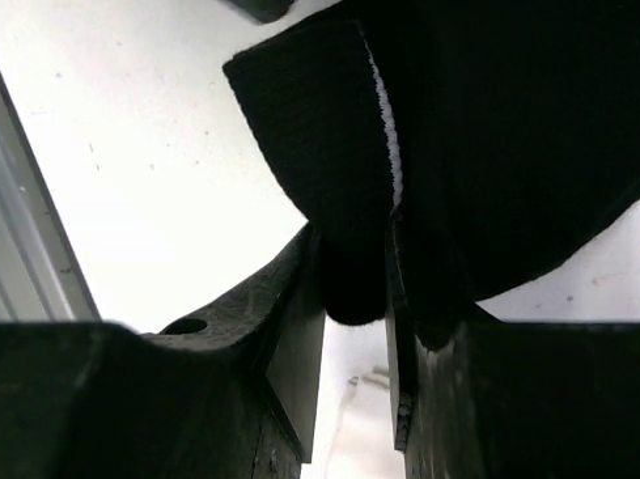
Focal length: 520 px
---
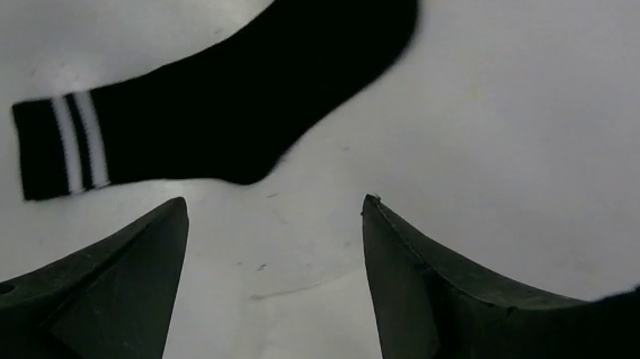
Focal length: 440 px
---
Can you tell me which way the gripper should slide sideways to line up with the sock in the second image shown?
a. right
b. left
b. left
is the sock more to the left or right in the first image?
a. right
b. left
a. right
